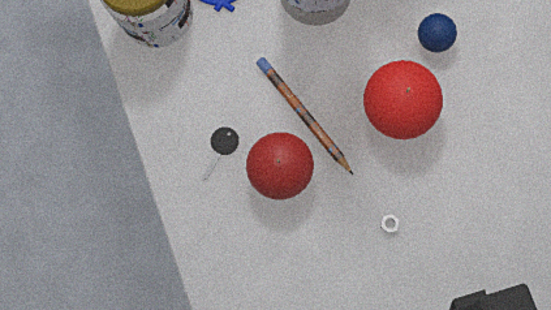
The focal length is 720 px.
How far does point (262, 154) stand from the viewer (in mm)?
662

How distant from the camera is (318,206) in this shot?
0.707m

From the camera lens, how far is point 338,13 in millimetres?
718

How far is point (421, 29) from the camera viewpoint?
69.7cm

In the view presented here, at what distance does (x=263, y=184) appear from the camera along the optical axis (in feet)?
2.176

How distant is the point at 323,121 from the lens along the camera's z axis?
0.719 m

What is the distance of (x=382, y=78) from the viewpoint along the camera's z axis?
25.92 inches
